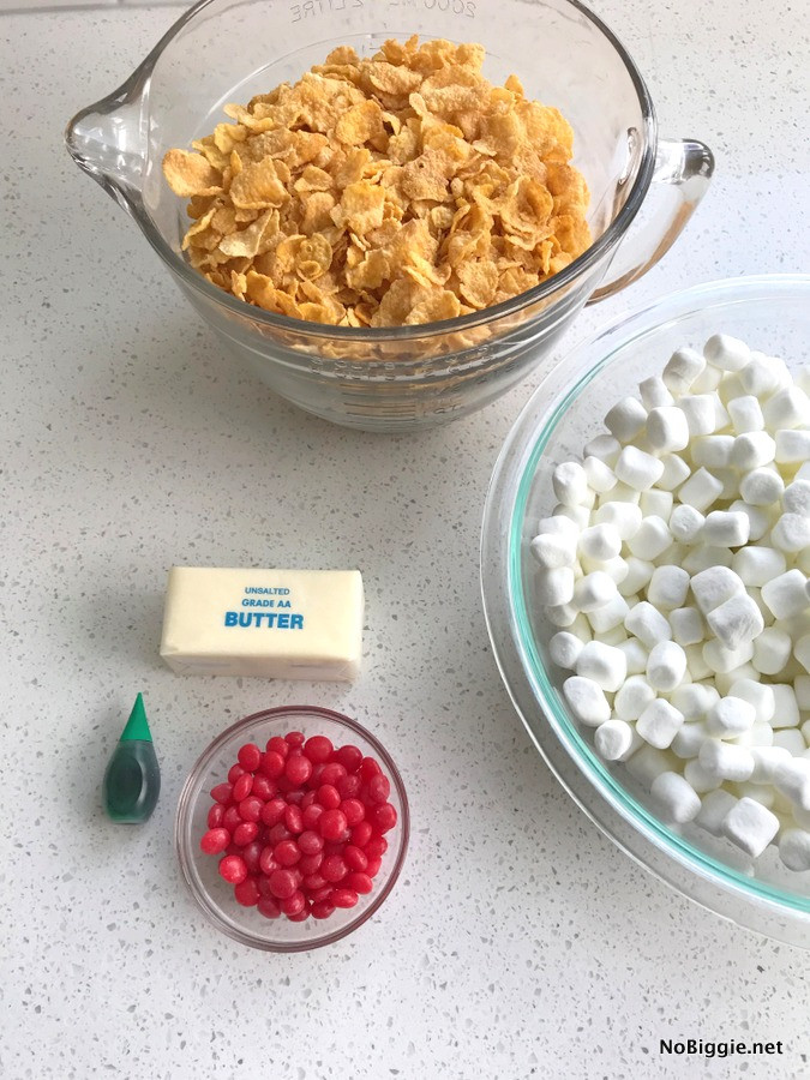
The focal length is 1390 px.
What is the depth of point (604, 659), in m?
0.521
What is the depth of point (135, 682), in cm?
57.9
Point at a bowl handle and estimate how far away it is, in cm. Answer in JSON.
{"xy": [663, 210], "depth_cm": 57.5}
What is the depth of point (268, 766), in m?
0.547
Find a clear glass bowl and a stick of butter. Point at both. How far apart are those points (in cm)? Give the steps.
Clear glass bowl: pixel (208, 864), depth ≈ 55.2 cm
Stick of butter: pixel (264, 622), depth ≈ 55.6 cm
Difference in the image plane ≈ 9.9 cm
Depth difference = 55.6 - 55.2 = 0.4 cm
Total distance = sqrt(difference in the image plane^2 + depth difference^2) = sqrt(9.9^2 + 0.4^2) = 9.9 cm
